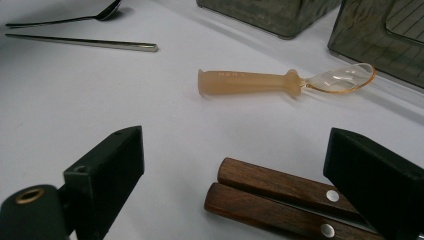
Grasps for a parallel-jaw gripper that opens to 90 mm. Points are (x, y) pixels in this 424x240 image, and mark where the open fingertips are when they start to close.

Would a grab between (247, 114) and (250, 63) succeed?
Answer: Yes

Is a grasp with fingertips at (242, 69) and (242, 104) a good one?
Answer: Yes

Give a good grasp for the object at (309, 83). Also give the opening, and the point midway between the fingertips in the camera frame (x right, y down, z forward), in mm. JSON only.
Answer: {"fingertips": [[255, 69], [255, 104]], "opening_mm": 41, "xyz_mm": [35, -28, 175]}

